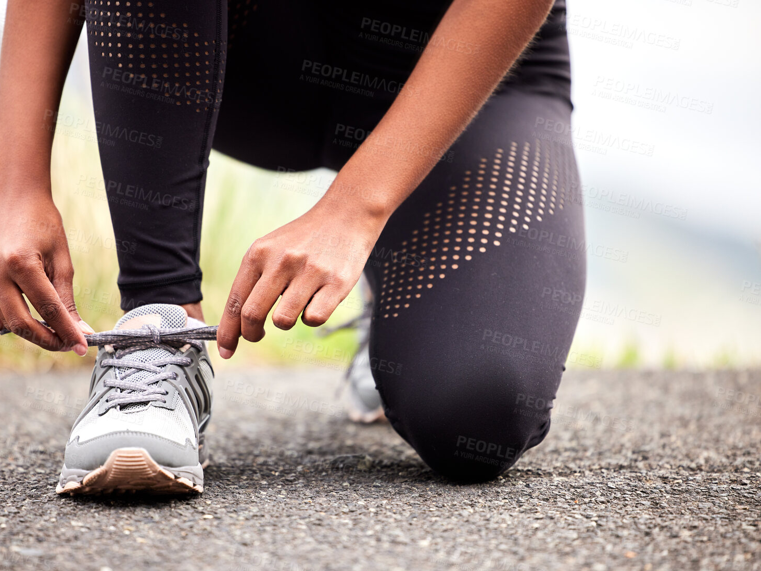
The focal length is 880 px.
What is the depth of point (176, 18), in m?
0.66
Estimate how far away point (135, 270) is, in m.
0.68
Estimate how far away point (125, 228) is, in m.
0.68
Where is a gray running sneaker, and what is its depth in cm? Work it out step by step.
Position in the image: (144, 409)
Endpoints: (117, 490), (176, 306)
Apparent size = sqrt((176 - 117)^2 + (490 - 306)^2) = 193 px
True size ≈ 13.8 cm
Depth = focal length * true size / apparent size = 880 * 13.8 / 193 = 62.9 cm
